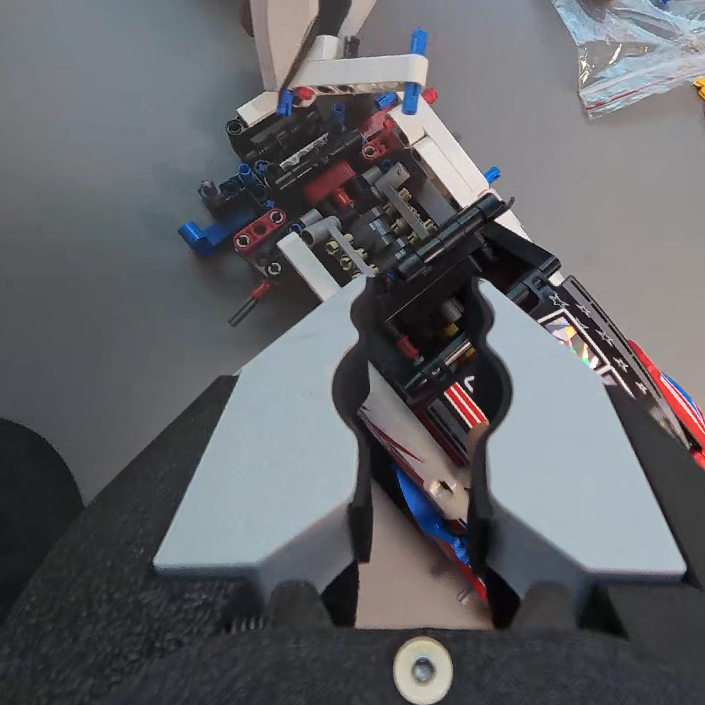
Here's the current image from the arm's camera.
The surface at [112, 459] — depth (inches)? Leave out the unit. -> 8.6
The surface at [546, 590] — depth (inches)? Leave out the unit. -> 2.3
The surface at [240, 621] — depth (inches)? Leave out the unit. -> 2.7
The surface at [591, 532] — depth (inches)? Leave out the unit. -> 2.5
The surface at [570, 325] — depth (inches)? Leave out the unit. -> 6.3
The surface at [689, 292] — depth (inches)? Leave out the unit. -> 9.3
